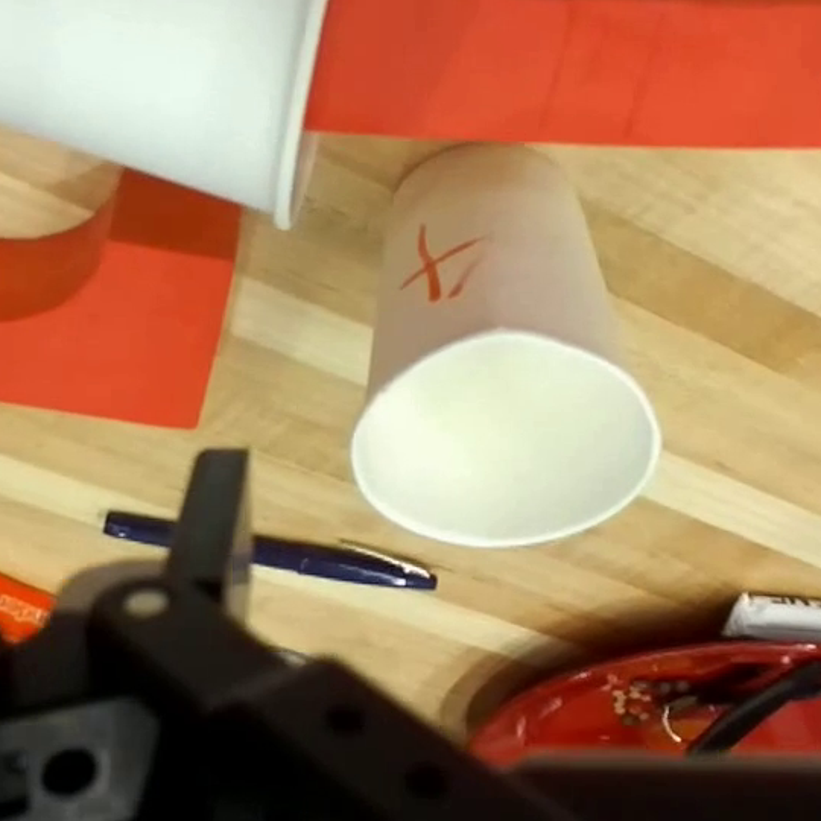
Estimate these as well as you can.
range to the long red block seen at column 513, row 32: 23.6 centimeters
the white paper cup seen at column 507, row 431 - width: 5.9 centimeters
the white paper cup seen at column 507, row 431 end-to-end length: 10.5 centimeters
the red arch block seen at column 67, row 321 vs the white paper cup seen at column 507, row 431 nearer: The white paper cup
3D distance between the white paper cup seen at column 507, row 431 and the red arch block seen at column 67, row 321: 12.9 centimeters
